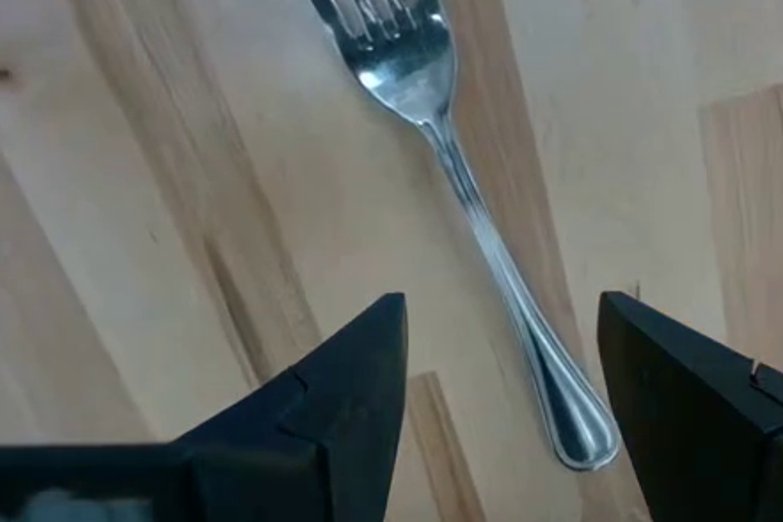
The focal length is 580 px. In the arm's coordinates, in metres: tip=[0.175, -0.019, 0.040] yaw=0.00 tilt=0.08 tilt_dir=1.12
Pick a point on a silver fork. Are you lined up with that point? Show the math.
Silver fork: pixel (396, 48)
Where the gripper would land: (494, 238)
Gap right in the picture ≈ -0.025 m
Gap up in the picture ≈ 0.049 m
Picture right, in the arm's axes = (cos(yaw), sin(yaw)) = (cos(0.00), sin(0.00)) = (1.000, 0.000)
Picture up, in the arm's axes = (-sin(yaw), cos(yaw)) = (0.000, 1.000)
Move = gap right · picture right + gap up · picture up = -0.025 · (1.000, 0.000) + 0.049 · (0.000, 1.000) = (-0.025, 0.049) m
Target = tip + move = (0.175, -0.019) + (-0.025, 0.049) = (0.150, 0.030) m
Distance to move = √((-0.025)² + 0.049²) = 0.055 m
Lined up (within 0.02 m)? 0.055 ≥ 0.02, so no
